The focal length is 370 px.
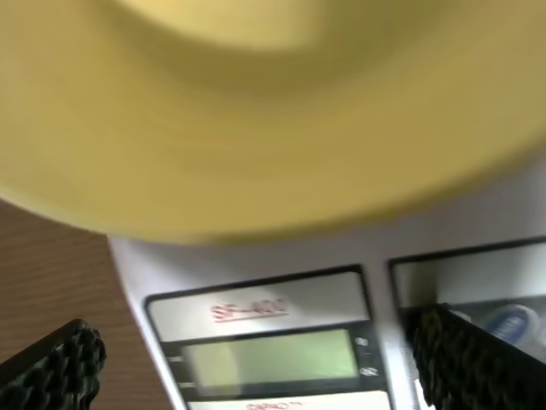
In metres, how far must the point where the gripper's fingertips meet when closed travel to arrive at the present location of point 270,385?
0.03

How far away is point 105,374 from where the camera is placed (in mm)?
148

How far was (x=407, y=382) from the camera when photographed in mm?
106

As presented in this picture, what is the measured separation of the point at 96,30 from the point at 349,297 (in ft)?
0.28

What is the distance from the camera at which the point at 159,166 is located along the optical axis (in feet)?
0.15

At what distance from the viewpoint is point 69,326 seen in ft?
0.28

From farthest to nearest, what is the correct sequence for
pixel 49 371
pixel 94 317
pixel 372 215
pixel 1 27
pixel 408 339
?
pixel 94 317, pixel 408 339, pixel 49 371, pixel 1 27, pixel 372 215

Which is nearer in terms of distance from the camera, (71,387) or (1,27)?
(1,27)

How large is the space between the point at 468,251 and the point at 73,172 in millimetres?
87

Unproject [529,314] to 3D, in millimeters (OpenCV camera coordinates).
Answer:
(64, 27, 94)

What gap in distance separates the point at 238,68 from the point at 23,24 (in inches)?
1.50

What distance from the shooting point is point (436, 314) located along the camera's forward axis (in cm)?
9.0

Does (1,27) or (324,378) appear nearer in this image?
(1,27)

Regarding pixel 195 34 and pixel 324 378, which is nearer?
pixel 195 34

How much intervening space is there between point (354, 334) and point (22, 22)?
102mm

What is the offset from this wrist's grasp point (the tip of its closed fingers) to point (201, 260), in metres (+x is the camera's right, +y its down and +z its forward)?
(-0.015, -0.018, 0.009)

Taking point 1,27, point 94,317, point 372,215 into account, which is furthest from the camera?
point 94,317

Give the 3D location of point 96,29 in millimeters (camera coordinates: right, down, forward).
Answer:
(-34, -34, 69)

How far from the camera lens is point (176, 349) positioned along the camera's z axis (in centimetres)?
11.5

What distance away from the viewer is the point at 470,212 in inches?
3.51

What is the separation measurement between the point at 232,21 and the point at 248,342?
0.09 metres

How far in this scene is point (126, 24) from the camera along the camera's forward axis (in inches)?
2.91

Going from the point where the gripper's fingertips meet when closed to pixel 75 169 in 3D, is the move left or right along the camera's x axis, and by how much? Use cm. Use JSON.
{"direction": "left", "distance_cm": 1.8}

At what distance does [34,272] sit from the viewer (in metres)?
0.14

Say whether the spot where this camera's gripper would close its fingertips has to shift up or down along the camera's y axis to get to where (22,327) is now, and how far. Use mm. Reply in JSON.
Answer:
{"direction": "down", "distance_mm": 18}

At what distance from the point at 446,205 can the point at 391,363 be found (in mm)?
47

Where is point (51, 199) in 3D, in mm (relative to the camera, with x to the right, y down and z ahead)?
(-24, -1, 38)
